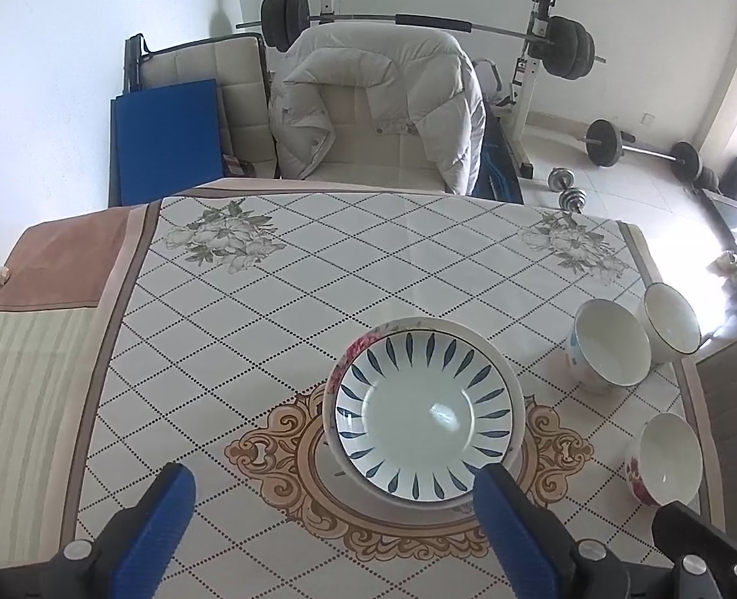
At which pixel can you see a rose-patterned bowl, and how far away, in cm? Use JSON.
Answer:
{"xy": [664, 468], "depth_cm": 36.5}

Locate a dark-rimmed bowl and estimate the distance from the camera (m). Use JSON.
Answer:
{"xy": [672, 325], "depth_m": 0.466}

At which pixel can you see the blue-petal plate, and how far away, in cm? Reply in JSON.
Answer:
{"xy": [421, 418], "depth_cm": 38.2}

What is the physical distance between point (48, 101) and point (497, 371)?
990 millimetres

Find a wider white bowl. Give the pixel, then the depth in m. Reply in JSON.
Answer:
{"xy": [608, 353], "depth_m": 0.453}

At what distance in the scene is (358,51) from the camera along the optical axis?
873 mm

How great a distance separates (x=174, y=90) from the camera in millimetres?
888

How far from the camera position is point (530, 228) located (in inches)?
22.81

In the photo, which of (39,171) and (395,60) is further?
(395,60)

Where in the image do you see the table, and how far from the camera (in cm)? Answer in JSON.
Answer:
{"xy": [395, 251], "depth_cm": 53.7}

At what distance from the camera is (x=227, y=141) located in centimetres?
108.9

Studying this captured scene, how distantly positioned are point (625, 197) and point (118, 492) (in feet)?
7.84

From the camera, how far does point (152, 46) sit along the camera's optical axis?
3.174 ft

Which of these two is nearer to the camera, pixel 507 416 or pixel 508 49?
pixel 507 416

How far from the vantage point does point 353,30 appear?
854mm

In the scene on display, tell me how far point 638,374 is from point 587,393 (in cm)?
7.1

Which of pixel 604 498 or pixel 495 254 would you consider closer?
pixel 604 498

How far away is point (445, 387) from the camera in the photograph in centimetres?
40.1

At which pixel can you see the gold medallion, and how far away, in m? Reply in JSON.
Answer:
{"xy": [277, 454], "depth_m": 0.375}

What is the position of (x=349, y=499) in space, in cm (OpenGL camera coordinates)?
(-1.6, -19.2, -35.1)

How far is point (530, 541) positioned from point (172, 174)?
1090mm

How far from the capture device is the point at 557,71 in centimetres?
152.8

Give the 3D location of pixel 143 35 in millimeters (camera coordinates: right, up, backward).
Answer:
(-647, 846, -889)
